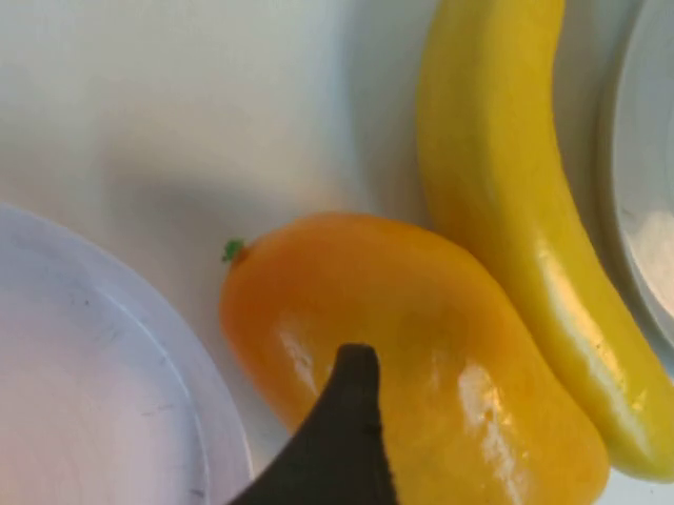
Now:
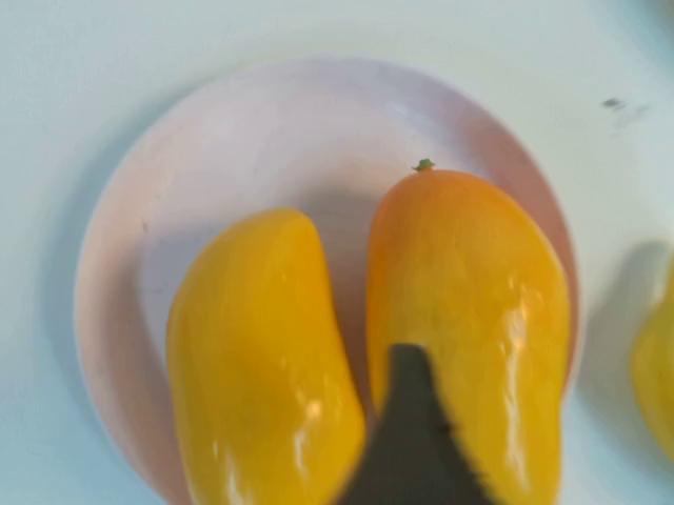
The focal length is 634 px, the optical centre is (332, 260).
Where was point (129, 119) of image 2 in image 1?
out of view
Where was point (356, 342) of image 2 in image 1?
out of view
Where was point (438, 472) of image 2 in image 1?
on the gripper
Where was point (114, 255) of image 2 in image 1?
out of view
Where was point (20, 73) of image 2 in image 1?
out of view
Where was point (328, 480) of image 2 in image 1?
out of view
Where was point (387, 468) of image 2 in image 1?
on the gripper
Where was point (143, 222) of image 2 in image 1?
out of view
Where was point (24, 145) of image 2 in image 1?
out of view
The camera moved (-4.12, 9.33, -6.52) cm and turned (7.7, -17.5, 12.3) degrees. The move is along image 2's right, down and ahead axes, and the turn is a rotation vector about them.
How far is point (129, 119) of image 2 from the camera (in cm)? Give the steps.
In image 1: out of view, so can't triangulate
Depth by eye ≈ 26.5 cm
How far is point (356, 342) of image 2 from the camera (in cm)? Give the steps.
In image 1: out of view, so can't triangulate
Depth by eye ≈ 25.4 cm
